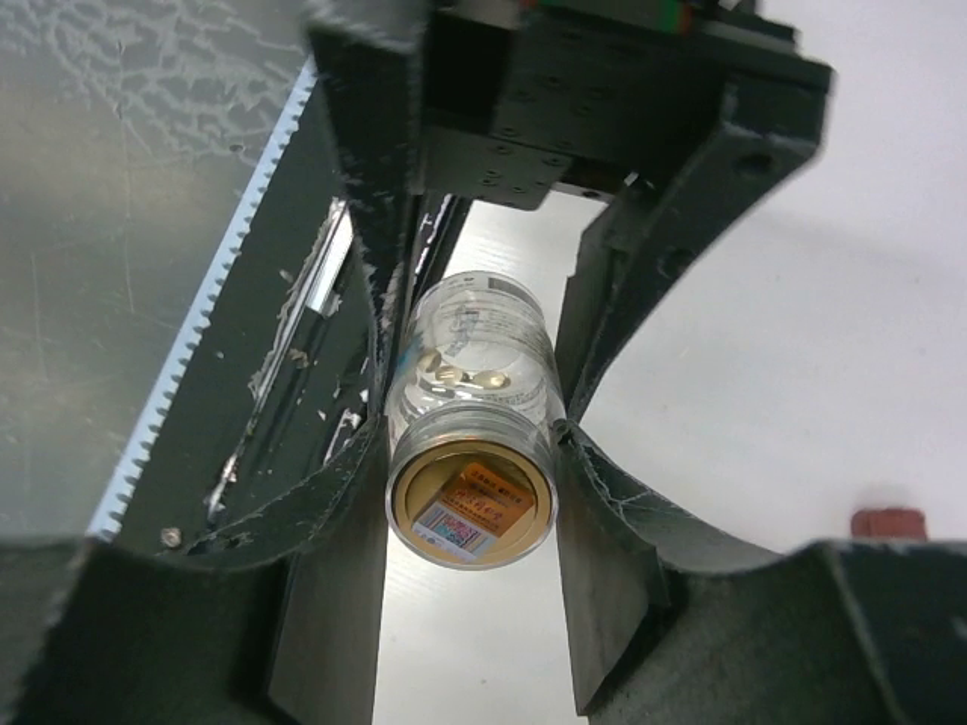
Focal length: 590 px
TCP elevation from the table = 194 mm
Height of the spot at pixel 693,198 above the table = 226 mm
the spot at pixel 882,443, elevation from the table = 0 mm
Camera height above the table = 344 mm
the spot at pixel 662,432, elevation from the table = 0 mm
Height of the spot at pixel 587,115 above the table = 225 mm
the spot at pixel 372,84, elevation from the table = 247 mm
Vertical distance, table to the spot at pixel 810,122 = 242 mm
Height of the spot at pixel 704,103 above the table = 236 mm
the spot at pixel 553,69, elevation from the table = 240 mm
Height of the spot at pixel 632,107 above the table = 231 mm
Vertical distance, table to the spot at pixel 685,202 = 225 mm
